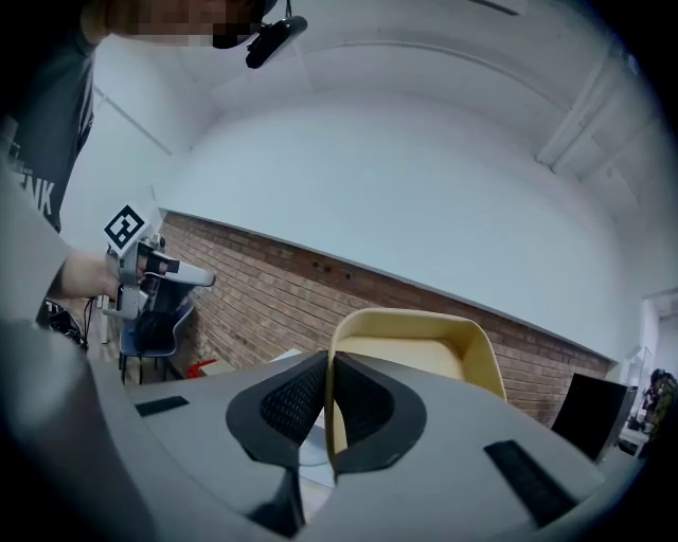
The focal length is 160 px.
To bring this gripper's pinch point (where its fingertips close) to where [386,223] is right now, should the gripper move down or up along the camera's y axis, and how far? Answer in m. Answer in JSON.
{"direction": "up", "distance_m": 0.267}

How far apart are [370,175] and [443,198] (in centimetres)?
40.5

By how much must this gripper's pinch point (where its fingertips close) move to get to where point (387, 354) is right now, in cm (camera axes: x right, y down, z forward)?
(5.4, 2.6, 3.0)

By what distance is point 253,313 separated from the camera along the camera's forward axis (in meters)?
0.887

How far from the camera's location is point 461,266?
613 mm

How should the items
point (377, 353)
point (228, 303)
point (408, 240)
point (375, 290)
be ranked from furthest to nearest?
point (228, 303), point (375, 290), point (408, 240), point (377, 353)

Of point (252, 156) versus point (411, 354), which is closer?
point (411, 354)

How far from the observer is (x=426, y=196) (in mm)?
710

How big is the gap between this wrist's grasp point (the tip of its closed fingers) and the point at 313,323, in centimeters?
74.8

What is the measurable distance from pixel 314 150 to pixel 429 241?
0.903 metres

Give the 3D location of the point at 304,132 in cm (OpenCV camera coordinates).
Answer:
(-24.4, -102.5, 97.5)

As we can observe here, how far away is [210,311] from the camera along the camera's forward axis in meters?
0.959

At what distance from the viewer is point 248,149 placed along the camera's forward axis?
1066 millimetres

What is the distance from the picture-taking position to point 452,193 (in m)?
0.688

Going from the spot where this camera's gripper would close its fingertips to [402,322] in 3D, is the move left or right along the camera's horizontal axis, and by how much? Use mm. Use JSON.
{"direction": "right", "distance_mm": 66}

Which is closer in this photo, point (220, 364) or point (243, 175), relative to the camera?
point (220, 364)

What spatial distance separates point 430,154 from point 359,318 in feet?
3.635

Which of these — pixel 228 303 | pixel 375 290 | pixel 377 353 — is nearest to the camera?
pixel 377 353

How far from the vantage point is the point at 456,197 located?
0.680m

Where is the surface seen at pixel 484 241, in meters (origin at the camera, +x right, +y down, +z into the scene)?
(0.715, -0.134, 0.610)

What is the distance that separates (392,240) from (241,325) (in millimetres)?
996

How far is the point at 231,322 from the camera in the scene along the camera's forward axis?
0.905 meters

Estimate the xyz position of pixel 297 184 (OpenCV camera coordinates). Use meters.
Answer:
(-0.235, -0.499, 0.864)

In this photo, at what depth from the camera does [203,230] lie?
1.160 meters

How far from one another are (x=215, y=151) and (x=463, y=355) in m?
2.218

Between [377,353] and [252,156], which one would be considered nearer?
[377,353]

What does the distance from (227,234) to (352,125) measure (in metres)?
1.227
